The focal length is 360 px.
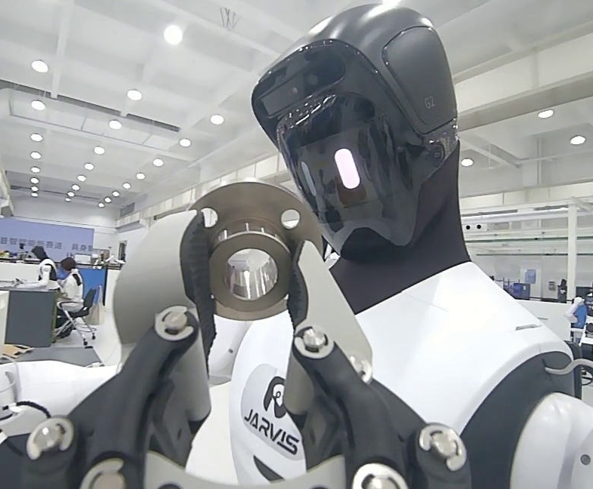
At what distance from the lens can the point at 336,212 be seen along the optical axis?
37.9 centimetres

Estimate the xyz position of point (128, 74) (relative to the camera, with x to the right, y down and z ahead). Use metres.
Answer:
(-3.191, -3.271, 6.514)

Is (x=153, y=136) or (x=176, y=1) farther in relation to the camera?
(x=153, y=136)

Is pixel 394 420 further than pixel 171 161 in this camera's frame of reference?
No

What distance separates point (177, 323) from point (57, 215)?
352.07 inches

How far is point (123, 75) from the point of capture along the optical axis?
21.447 ft

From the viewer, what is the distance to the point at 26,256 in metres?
6.193

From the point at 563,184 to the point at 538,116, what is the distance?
1.690 meters

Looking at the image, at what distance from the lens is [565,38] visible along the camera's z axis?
573.3cm

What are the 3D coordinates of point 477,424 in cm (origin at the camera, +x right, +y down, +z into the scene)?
(11.9, 11.8, 24.7)

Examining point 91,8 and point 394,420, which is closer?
point 394,420

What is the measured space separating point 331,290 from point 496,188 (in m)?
9.527

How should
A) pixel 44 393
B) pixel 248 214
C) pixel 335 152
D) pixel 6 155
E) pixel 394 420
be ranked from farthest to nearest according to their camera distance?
pixel 6 155
pixel 44 393
pixel 335 152
pixel 248 214
pixel 394 420

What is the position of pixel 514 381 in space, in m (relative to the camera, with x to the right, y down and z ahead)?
(0.149, 0.094, 0.263)

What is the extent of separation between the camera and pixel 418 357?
11.14 inches

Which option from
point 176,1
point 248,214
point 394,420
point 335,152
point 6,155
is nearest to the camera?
point 394,420

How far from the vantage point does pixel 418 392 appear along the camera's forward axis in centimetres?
26.5

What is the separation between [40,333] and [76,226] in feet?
15.619

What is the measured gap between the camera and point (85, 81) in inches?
259.10

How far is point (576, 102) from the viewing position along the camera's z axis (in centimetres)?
632.1

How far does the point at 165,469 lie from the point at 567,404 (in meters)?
0.294

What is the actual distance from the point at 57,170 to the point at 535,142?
10111 mm

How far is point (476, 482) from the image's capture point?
0.244 metres
